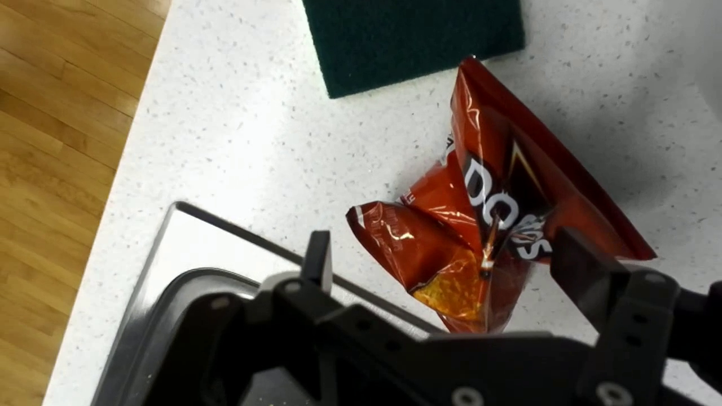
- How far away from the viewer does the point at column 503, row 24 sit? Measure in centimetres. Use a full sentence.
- From the lens, the point at column 503, row 24 is about 21.5 centimetres away.
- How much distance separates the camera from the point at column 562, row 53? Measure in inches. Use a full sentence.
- Relative to the camera, the point at column 562, row 53 sits at a depth of 9.1 inches.
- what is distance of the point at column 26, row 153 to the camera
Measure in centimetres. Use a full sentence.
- The distance between the lens and the point at column 26, row 153 is 123.4 centimetres.
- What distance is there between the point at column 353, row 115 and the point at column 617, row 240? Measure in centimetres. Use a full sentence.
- The straight-line distance between the point at column 353, row 115 and the point at column 617, row 240 is 15.7 centimetres.
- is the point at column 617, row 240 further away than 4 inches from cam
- yes
